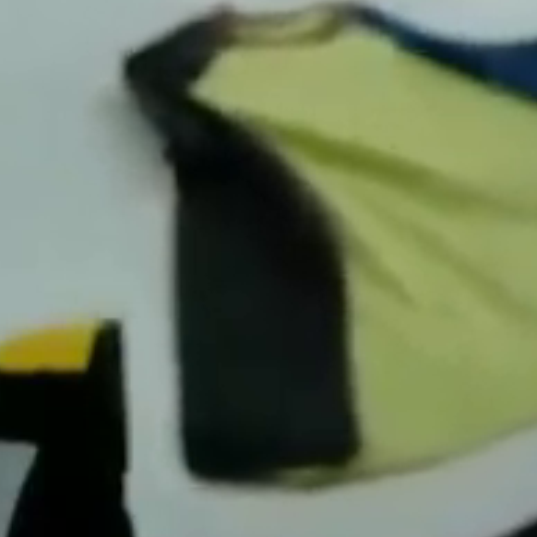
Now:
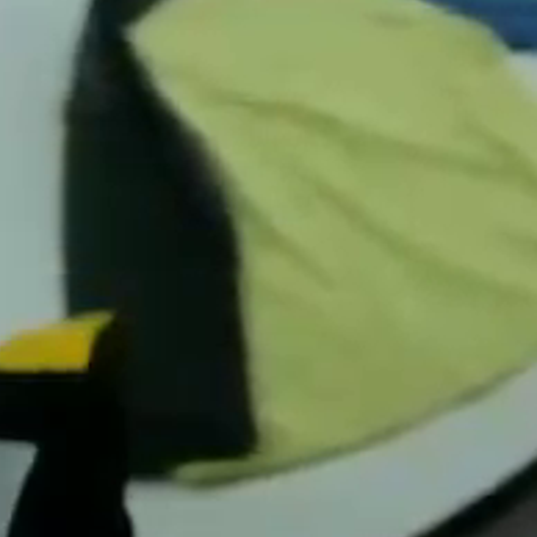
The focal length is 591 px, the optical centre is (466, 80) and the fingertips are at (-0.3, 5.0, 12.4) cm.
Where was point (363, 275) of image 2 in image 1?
[444, 304]
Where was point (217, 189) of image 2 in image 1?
[305, 221]
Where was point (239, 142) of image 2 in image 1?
[321, 180]
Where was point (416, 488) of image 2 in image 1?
[492, 499]
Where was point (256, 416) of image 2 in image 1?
[359, 428]
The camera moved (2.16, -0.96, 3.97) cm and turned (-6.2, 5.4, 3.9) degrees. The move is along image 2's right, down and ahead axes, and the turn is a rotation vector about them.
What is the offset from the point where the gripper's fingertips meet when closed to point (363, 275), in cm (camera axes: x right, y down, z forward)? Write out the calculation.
Same point in image 1: (444, 304)
Lens distortion: too large to triangulate
Depth: about 30.7 cm
Right of the camera: about -5.6 cm
Down from the camera: about 10.6 cm
Offset = (right, down, depth) - fingertips = (-5.6, 10.6, 30.7) - (-0.3, 5.0, 12.4) = (-5.3, 5.6, 18.3) cm
Is that point where the fingertips would close? no
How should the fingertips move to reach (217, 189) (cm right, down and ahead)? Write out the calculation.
Same point in image 1: (305, 221)
Lens distortion: too large to triangulate
Depth: about 31.1 cm
Right of the camera: about -14.2 cm
Down from the camera: about 6.2 cm
Offset = (right, down, depth) - fingertips = (-14.2, 6.2, 31.1) - (-0.3, 5.0, 12.4) = (-13.9, 1.2, 18.7) cm
Is that point where the fingertips would close? no
